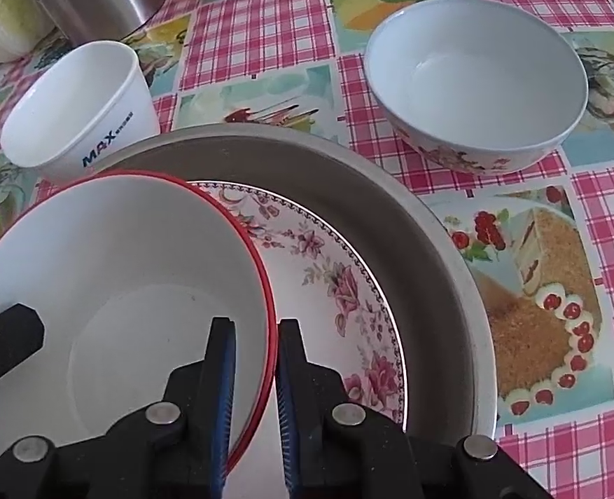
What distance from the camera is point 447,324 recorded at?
0.447 ft

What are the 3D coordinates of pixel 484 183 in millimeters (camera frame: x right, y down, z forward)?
(97, -34, 217)

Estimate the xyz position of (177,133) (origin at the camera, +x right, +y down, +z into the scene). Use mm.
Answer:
(-63, -57, 198)

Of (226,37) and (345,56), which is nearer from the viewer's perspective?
(345,56)

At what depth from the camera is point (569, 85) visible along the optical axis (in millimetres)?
175

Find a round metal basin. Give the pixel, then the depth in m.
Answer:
(437, 256), 0.146 m

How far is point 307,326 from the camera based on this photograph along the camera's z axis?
16.9cm

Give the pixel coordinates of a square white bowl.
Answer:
(80, 116)

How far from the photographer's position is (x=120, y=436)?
70 mm

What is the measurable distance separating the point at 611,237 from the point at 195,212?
0.669 feet

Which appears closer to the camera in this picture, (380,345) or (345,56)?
(380,345)

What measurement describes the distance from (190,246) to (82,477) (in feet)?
0.306

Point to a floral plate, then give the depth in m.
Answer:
(346, 298), 0.159 m

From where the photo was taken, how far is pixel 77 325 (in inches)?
6.25

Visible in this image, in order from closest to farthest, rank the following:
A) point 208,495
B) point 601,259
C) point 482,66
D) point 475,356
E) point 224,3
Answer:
point 208,495 < point 475,356 < point 601,259 < point 482,66 < point 224,3

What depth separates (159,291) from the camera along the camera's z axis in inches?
6.45

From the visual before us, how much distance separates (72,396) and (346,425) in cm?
12.8

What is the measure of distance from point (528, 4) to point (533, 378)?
27.2 cm

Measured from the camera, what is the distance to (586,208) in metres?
0.196

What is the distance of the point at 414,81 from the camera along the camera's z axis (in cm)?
21.8
